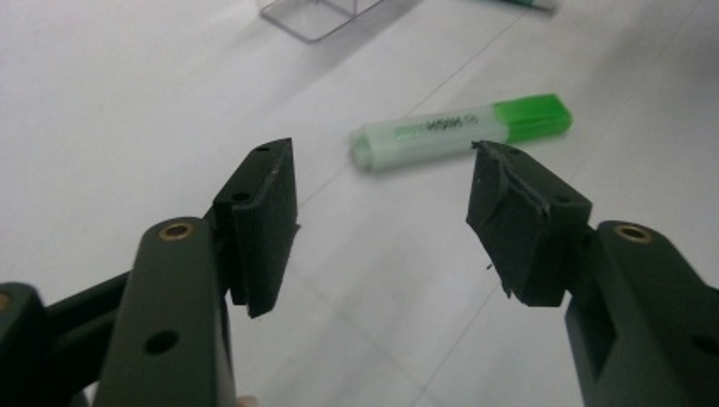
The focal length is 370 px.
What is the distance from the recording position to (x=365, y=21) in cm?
26.1

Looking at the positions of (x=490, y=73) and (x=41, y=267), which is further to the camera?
(x=490, y=73)

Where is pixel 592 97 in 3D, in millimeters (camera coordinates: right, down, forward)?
(144, -65, 225)

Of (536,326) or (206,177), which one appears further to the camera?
(206,177)

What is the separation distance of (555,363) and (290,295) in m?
0.109

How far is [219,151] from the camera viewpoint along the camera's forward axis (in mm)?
196

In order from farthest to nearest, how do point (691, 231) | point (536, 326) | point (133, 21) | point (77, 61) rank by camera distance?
point (133, 21) > point (77, 61) > point (691, 231) > point (536, 326)

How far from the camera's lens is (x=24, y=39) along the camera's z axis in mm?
244

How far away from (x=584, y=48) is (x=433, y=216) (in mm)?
179

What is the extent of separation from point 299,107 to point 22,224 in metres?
0.145

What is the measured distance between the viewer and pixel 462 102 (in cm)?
22.0

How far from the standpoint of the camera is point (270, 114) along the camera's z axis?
211 mm

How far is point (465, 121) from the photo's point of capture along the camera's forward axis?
0.631ft

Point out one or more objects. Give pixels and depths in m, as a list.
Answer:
- highlighter [462, 131]: 0.189 m

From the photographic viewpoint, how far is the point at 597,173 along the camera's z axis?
0.194 m

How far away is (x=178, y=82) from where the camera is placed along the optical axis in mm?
224

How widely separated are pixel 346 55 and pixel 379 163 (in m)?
0.098

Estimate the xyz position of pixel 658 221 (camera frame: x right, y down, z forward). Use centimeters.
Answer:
(14.6, 0.9, 17.9)
